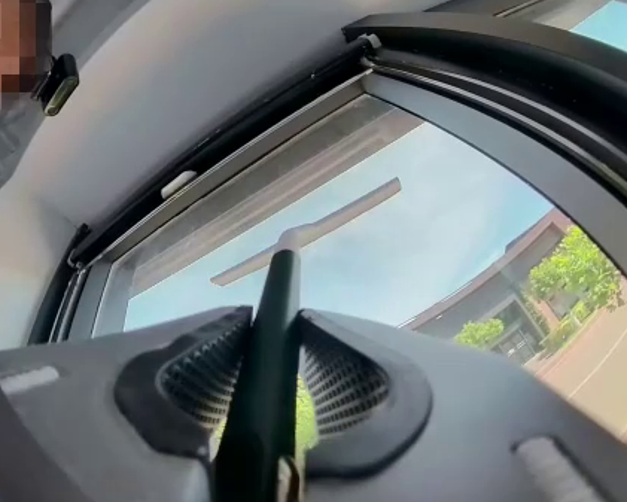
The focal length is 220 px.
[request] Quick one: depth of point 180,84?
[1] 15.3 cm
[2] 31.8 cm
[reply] 2
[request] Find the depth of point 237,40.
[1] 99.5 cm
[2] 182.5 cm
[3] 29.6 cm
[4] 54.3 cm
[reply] 3
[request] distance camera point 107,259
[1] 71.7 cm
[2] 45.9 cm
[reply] 2
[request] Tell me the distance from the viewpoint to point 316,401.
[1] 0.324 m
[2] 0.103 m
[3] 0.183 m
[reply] 2
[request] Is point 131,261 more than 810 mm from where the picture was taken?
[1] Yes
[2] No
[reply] 2
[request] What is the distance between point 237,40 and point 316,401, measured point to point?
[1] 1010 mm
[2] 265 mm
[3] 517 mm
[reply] 3
